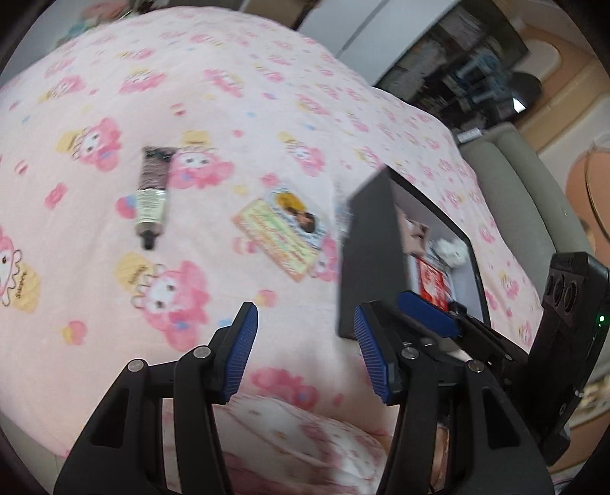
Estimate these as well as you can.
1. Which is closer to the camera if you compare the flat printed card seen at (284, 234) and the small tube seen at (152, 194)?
The small tube.
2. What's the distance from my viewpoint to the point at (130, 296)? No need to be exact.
6 in.
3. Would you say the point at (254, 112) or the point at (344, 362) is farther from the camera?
The point at (254, 112).
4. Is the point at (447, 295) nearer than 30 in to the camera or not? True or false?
True.
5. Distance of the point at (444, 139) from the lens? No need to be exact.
36 in.
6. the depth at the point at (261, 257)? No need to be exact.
10 in.
